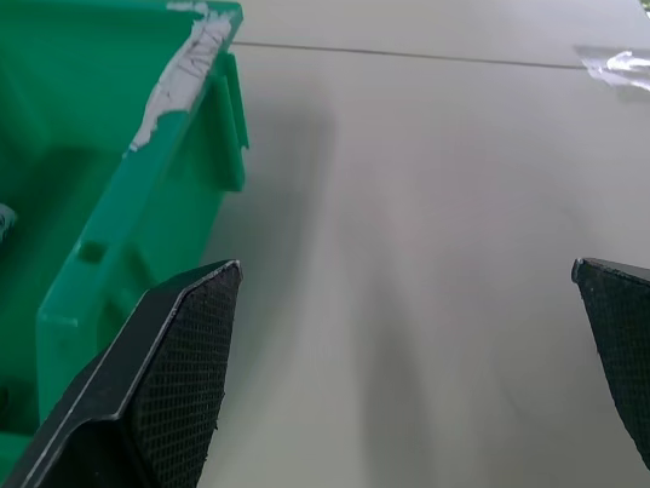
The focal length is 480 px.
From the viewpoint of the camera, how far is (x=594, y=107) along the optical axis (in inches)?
11.25

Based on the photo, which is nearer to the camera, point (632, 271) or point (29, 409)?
point (632, 271)

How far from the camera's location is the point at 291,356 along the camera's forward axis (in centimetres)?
17.9

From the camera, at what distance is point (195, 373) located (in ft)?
0.24

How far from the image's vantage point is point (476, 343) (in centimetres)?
18.2

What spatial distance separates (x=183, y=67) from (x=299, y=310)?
0.10 metres

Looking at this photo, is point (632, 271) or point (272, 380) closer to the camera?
point (632, 271)

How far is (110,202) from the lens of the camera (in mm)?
129

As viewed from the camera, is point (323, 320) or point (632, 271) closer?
point (632, 271)

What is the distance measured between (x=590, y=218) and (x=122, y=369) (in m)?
0.23

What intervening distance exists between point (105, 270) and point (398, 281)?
0.12m

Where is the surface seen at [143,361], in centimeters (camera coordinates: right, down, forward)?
(-2.3, 1.5, 6.2)

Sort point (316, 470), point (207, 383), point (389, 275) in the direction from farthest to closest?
point (389, 275), point (316, 470), point (207, 383)

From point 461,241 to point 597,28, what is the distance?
0.25 m

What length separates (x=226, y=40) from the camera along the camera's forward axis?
0.575ft

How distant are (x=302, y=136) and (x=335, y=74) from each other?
6.5 cm

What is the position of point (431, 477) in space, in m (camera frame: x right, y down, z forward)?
(0.035, 0.077, 0.154)

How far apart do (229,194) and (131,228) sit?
0.10 meters

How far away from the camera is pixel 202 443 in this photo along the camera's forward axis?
7.4 centimetres

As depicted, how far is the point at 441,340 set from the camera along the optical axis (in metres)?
0.18

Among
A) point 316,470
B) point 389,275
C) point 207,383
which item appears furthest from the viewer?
point 389,275

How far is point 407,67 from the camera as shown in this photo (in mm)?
304

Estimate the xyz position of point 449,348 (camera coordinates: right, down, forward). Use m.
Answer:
(0.048, 0.040, 0.182)
